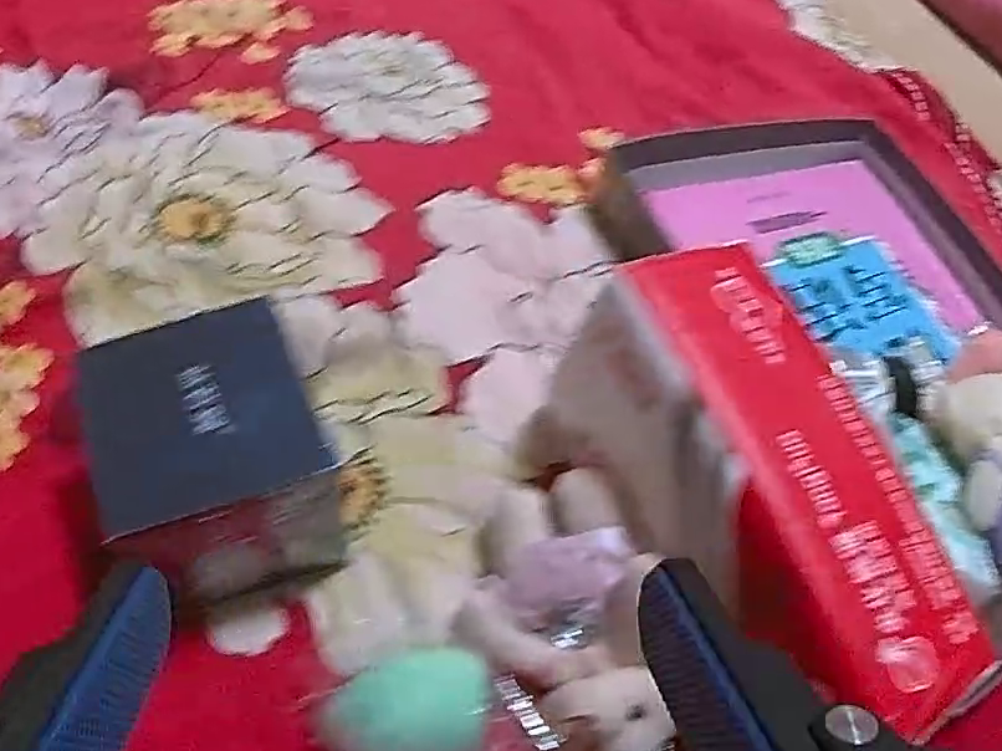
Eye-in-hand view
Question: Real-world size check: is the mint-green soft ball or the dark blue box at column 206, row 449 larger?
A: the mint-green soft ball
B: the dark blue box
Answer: B

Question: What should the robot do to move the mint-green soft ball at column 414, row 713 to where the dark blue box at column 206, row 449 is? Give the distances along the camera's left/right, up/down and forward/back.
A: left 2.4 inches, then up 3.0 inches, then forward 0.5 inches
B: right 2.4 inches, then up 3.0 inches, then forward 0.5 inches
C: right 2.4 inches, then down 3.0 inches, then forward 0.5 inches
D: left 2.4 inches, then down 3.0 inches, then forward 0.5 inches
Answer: A

